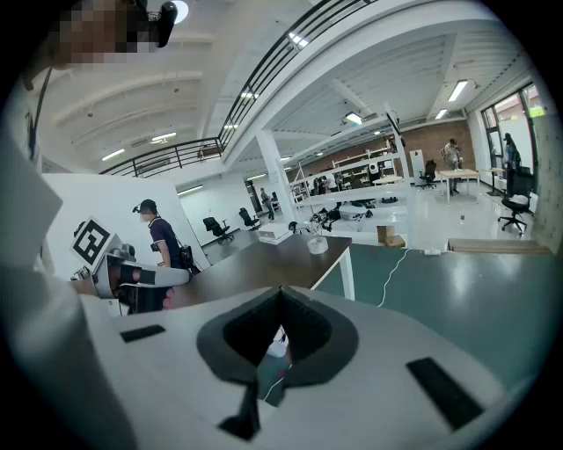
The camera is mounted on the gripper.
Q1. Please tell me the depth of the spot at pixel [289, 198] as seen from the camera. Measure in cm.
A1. 270.6

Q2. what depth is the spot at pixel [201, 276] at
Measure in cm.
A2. 86.8

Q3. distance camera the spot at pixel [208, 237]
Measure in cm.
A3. 493.0

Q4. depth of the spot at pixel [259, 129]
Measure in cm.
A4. 232.6

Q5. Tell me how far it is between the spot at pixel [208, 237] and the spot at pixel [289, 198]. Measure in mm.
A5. 3996

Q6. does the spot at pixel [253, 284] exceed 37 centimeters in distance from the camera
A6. Yes.

